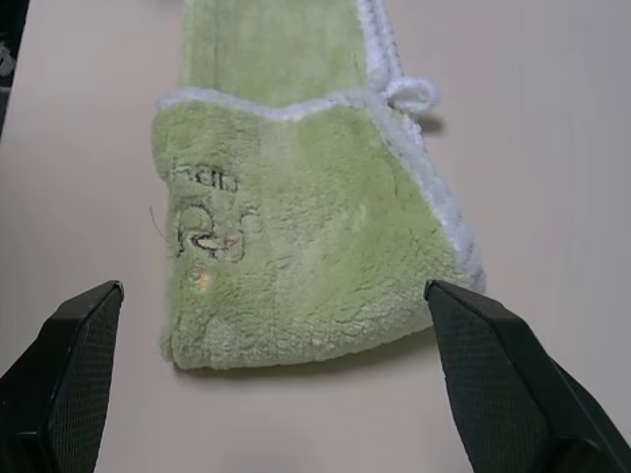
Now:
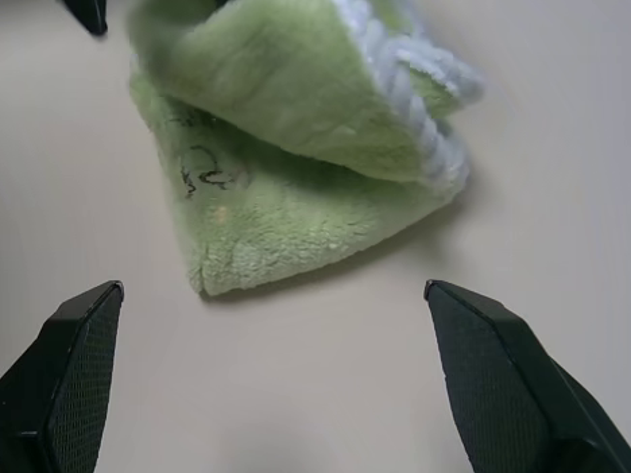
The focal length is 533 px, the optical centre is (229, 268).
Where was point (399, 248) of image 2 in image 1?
[397, 355]
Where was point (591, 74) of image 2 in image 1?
out of view
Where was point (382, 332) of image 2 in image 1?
[357, 446]
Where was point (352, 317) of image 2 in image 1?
[328, 422]
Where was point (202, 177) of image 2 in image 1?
[195, 239]
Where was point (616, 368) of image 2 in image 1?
out of view
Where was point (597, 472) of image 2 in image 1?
on the gripper
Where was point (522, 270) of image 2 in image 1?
hidden
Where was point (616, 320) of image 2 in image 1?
out of view
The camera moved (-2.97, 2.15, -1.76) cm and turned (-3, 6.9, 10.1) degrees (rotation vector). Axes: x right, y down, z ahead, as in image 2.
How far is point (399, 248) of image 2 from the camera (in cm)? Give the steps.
In image 1: (397, 355)
Lens distortion: small
Without the rotation = (397, 355) rotated by (3, -6.9, -10.1) degrees = (338, 300)
Parallax in x = 338 − 399 = -61 px
Pixels from centre = 338 − 229 = 109 px
Depth = (focal length × move right − pixels from centre × move ahead) ÷ parallax = (533 × (-2.97) − 109 × (-1.76)) ÷ (-61) = (-1583.01 − (-191.84)) ÷ (-61) = -1391.17 ÷ (-61) = 22.8 cm
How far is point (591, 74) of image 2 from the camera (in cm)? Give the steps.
In image 1: out of view, so can't triangulate
Depth ≈ 22.7 cm
